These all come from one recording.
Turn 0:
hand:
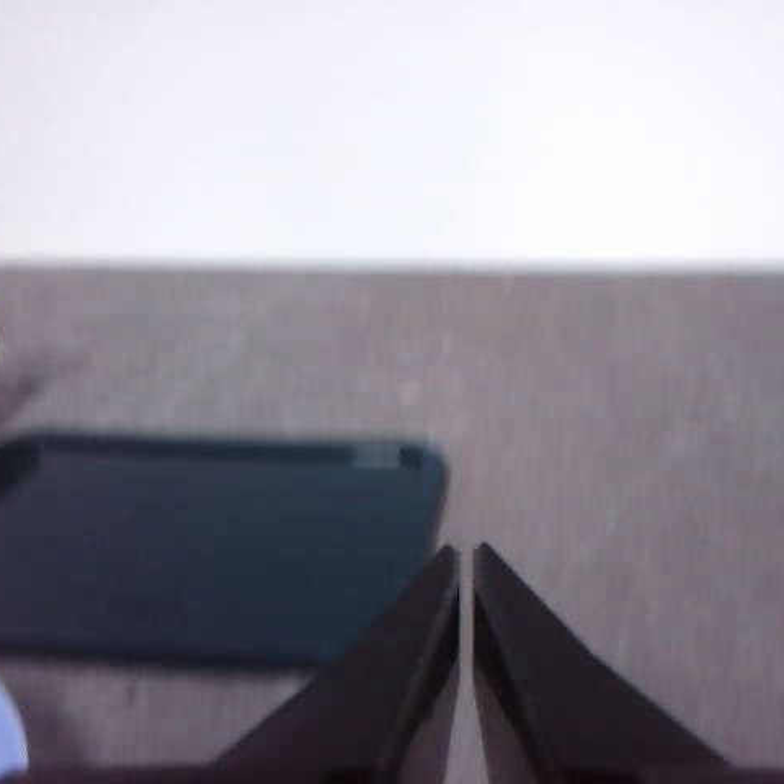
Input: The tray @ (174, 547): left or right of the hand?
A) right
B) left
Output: B) left
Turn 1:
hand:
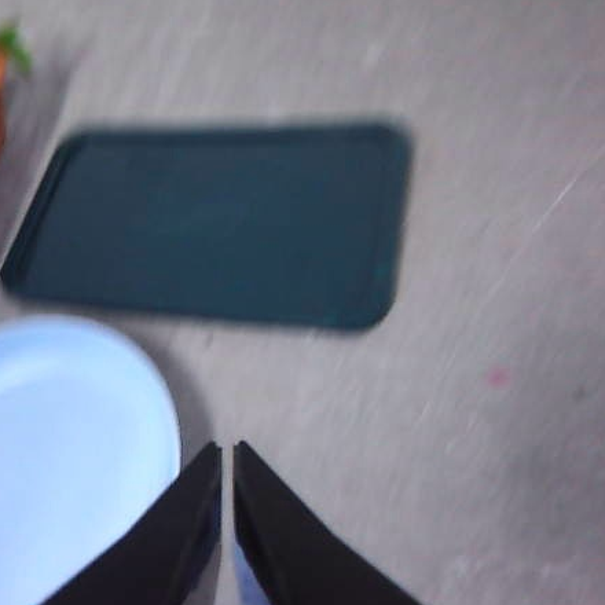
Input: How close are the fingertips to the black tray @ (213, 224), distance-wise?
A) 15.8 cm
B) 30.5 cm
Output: B) 30.5 cm
